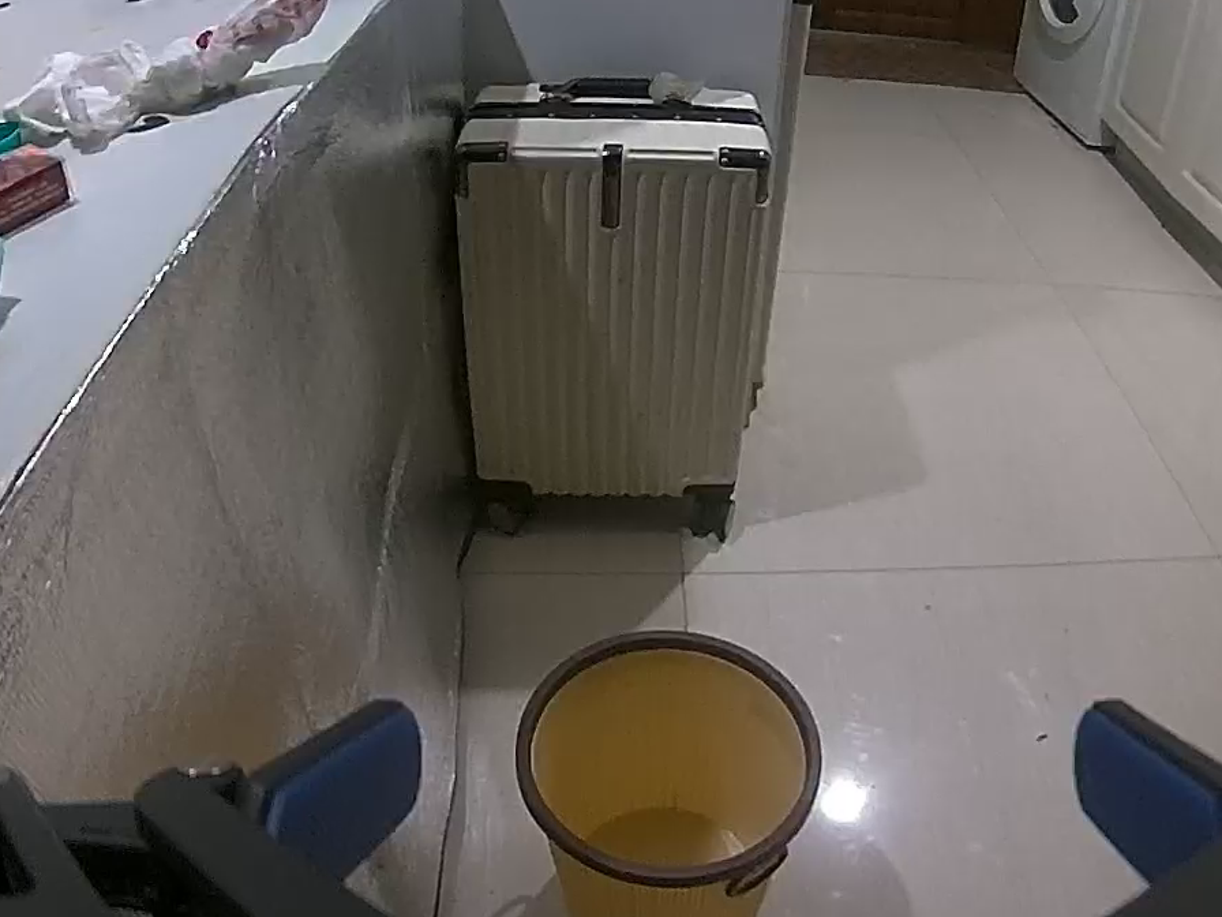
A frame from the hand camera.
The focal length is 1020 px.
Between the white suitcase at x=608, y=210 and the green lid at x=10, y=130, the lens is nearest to the green lid.
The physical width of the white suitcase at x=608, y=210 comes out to 13.4 inches.
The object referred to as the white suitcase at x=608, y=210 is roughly 20.3 inches long.
